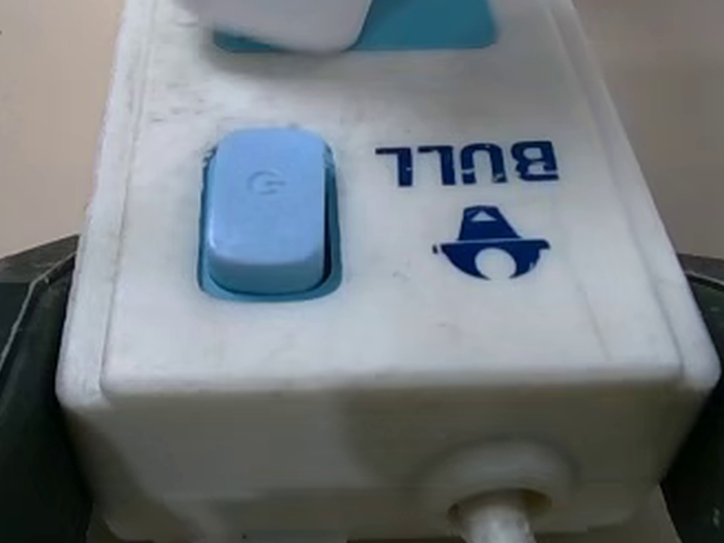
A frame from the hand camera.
1. Camera distance of the blue switch at pixel (261, 206), in mm?
About 77 millimeters.
2. Find the distance between the point at (676, 341) and the blue switch at pixel (261, 206). (in mm)
About 37 millimeters.
3. What is the depth value of the point at (14, 389), in mm?
About 64 millimeters.
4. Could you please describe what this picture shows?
It is a close-up of a scuffed white BULL power strip with a blue switch and a white cable coming out of its end, with dark gripper parts at the sides.
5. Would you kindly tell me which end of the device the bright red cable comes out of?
The cable is actually white, not red, and it comes out of the end nearest the camera.
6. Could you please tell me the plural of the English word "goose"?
Geese
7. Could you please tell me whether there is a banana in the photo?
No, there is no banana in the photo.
8. What's the depth to the point at (349, 533), in mm?
About 87 millimeters.
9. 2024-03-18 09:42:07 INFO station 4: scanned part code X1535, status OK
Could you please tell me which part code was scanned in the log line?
The scanned part code was X1535.
